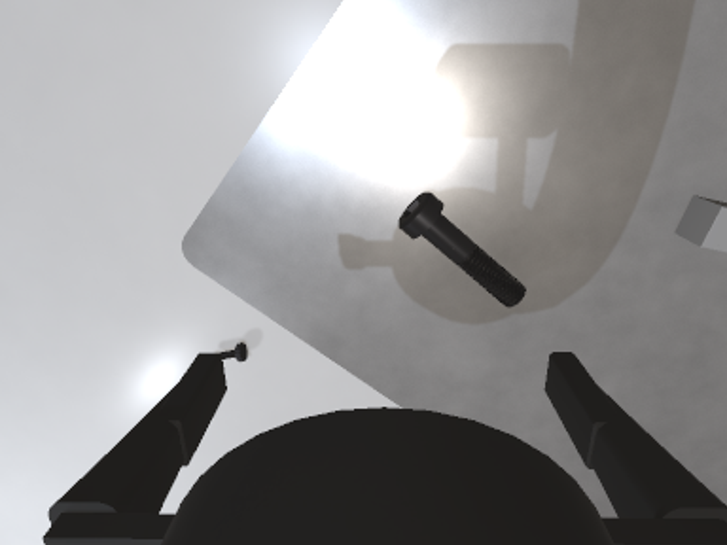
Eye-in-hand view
To line up with the bolt at column 237, row 351, the gripper must shift left.
Measured left/right from the fingertips, point column 305, row 27 sits 0.048 m left.
To grasp the block, the jaws have to slide right.
